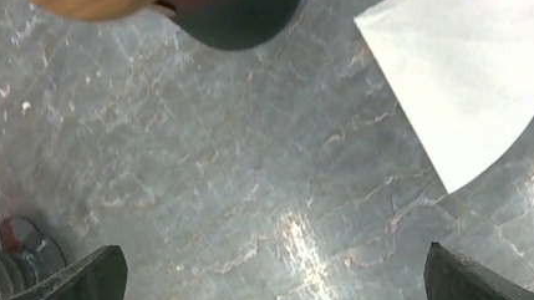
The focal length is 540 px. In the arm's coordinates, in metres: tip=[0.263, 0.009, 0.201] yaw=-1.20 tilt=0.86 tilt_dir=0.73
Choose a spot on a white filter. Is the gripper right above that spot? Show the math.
White filter: pixel (464, 32)
Going straight down, the gripper lands at: (394, 195)
Error right in the image ≈ 0.039 m
Error up in the image ≈ 0.091 m
Image right, in the arm's axes = (cos(yaw), sin(yaw)) = (cos(-1.20), sin(-1.20)) = (0.362, -0.932)
Image up, in the arm's axes = (-sin(yaw), cos(yaw)) = (0.932, 0.362)
Move = error right · image right + error up · image up = 0.039 · (0.362, -0.932) + 0.091 · (0.932, 0.362) = (0.099, -0.003) m
New position = tip + move = (0.263, 0.009) + (0.099, -0.003) = (0.362, 0.006) m
Length of the move = √(0.099² + (-0.003)²) = 0.099 m
Lined up (within 0.02 m)? 0.099 ≥ 0.02, so no
